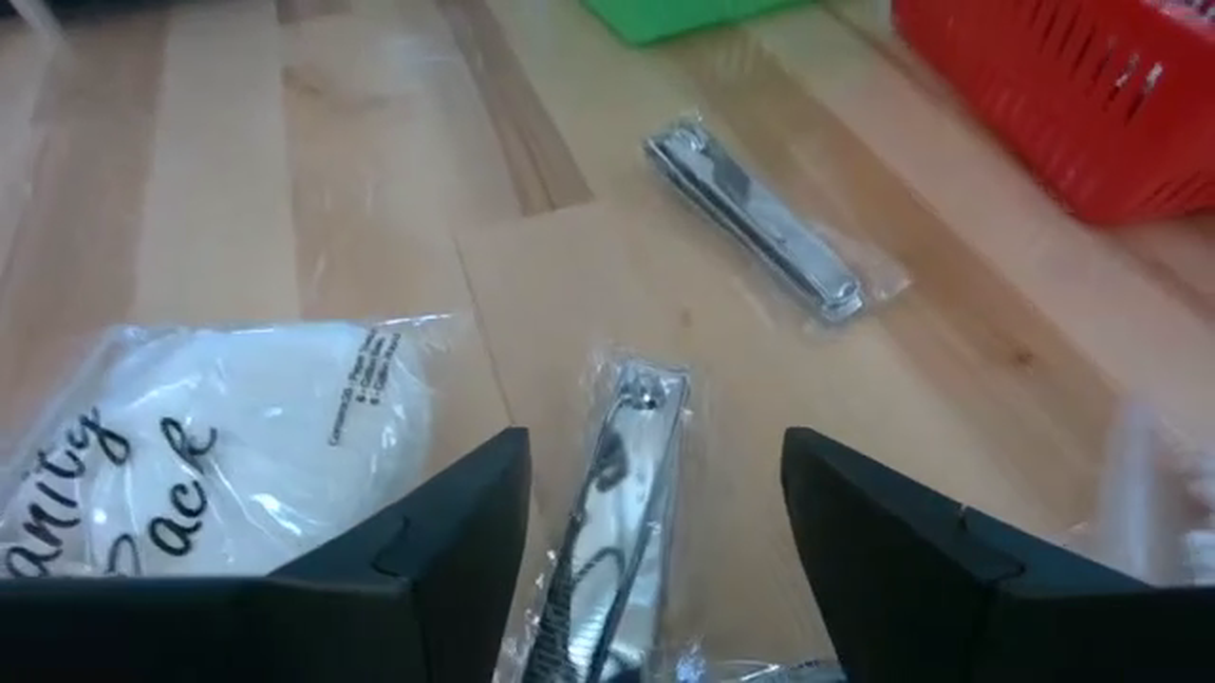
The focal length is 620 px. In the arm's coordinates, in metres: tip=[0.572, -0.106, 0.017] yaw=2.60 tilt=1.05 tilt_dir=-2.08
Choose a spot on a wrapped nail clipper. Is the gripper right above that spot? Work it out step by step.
Wrapped nail clipper: at (617, 513)
Spot straight below the gripper: (668, 503)
Error right in the image ≈ -0.010 m
Error up in the image ≈ -0.003 m
Image right, in the arm's axes = (cos(yaw), sin(yaw)) = (cos(2.60), sin(2.60)) = (-0.857, 0.516)
Image up, in the arm's axes = (-sin(yaw), cos(yaw)) = (-0.516, -0.857)
Move = error right · image right + error up · image up = -0.010 · (-0.857, 0.516) + (-0.003) · (-0.516, -0.857) = (0.010, -0.003) m
Goal = tip + move = (0.572, -0.106) + (0.010, -0.003) = (0.582, -0.109) m
Length of the move = √(0.010² + (-0.003)²) = 0.010 m
Lined up (within 0.02 m)? 0.010 < 0.02, so yes
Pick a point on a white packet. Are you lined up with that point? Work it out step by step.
White packet: at (211, 441)
Spot straight below the gripper: (668, 503)
Error right in the image ≈ -0.086 m
Error up in the image ≈ 0.005 m
Image right, in the arm's axes = (cos(yaw), sin(yaw)) = (cos(2.60), sin(2.60)) = (-0.857, 0.516)
Image up, in the arm's axes = (-sin(yaw), cos(yaw)) = (-0.516, -0.857)
Move = error right · image right + error up · image up = -0.086 · (-0.857, 0.516) + 0.005 · (-0.516, -0.857) = (0.071, -0.049) m
Goal = tip + move = (0.572, -0.106) + (0.071, -0.049) = (0.643, -0.155) m
Length of the move = √(0.071² + (-0.049)²) = 0.086 m
Lined up (within 0.02 m)? 0.086 ≥ 0.02, so no
